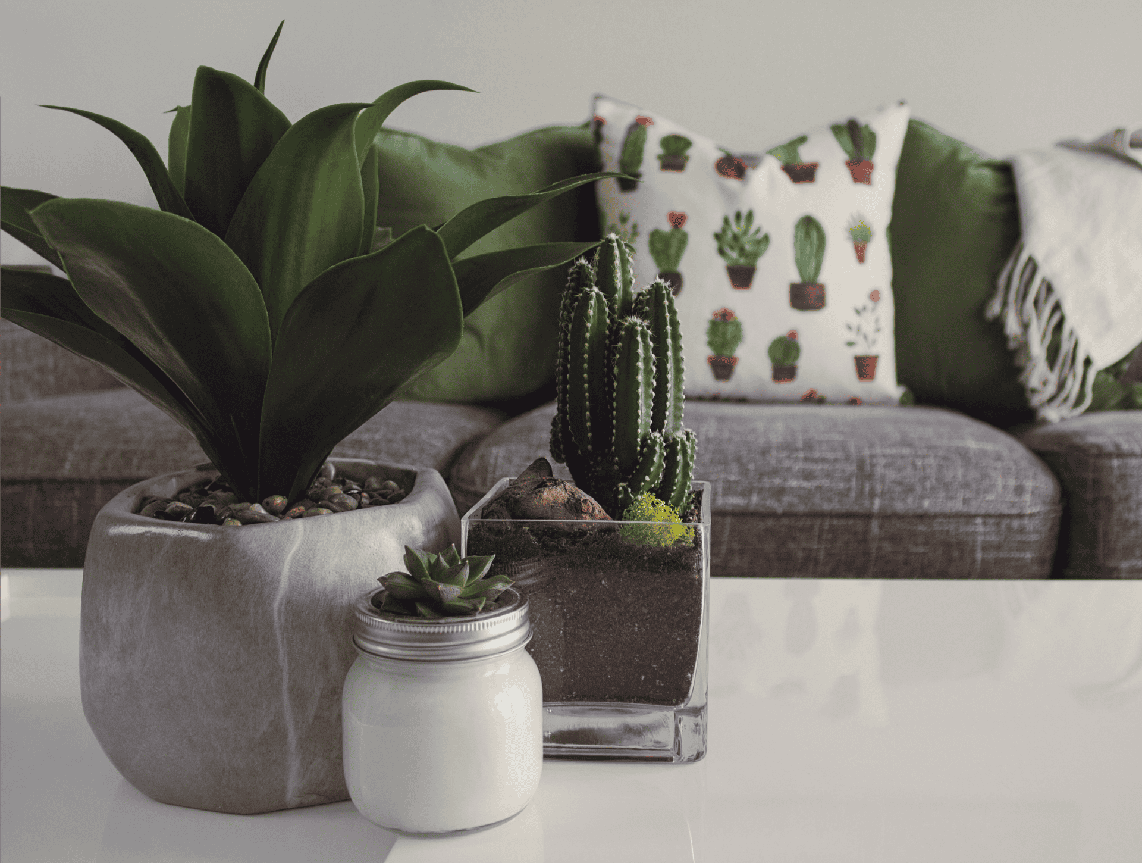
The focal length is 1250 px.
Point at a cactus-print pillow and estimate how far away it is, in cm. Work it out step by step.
Position in the image: (765, 252)
Edges: (599, 96), (902, 388)
Size in pixels = sqrt((902 - 599)**2 + (388 - 96)**2) = 421 px
Real size ~ 54.7 cm
Distance from the camera = focal length * real size / size in pixels = 1250 * 54.7 / 421 = 162.4 cm
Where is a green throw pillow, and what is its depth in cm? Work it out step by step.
Position in the image: (953, 275)
Edges: (939, 131), (966, 413)
Size in pixels = sqrt((966 - 939)**2 + (413 - 131)**2) = 283 px
Real size ~ 38.3 cm
Distance from the camera = focal length * real size / size in pixels = 1250 * 38.3 / 283 = 169.2 cm
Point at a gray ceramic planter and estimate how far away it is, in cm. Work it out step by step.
Position in the image: (238, 640)
Edges: (111, 760), (429, 469)
Size in pixels = sqrt((429 - 111)**2 + (760 - 469)**2) = 431 px
Real size ~ 21.1 cm
Distance from the camera = focal length * real size / size in pixels = 1250 * 21.1 / 431 = 61.2 cm
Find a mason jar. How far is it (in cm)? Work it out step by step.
Position in the image: (442, 718)
Edges: (428, 832), (456, 618)
Size in pixels = sqrt((456 - 428)**2 + (832 - 618)**2) = 216 px
Real size ~ 10.2 cm
Distance from the camera = focal length * real size / size in pixels = 1250 * 10.2 / 216 = 59.0 cm
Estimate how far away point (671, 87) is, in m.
2.12
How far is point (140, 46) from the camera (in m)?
2.02
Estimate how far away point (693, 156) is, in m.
1.65
